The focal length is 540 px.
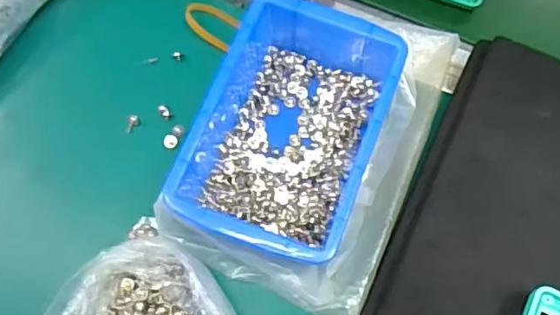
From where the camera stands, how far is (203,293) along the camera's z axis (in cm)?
27.8

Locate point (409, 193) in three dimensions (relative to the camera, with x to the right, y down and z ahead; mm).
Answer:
(80, 22, 329)

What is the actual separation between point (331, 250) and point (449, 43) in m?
0.18

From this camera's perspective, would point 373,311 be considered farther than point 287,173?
No

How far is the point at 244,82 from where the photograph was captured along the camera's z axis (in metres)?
0.36

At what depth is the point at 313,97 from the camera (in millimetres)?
359

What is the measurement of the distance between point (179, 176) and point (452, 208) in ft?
0.51

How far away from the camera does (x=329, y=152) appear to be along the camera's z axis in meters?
0.34

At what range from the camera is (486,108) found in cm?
33.4

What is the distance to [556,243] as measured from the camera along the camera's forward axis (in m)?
0.30

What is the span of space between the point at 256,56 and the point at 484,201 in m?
0.17

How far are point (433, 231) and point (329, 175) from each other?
0.07 meters

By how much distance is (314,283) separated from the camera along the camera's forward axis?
0.32m

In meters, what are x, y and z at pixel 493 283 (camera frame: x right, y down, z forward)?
(0.120, 0.071, 0.296)

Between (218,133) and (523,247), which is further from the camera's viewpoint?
(218,133)

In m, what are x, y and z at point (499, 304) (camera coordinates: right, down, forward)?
(0.122, 0.082, 0.293)

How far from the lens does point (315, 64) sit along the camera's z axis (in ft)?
1.20

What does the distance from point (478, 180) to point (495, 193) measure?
0.01 m

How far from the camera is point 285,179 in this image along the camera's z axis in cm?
34.0

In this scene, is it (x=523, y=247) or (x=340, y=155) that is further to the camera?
(x=340, y=155)

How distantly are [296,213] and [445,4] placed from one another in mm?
203
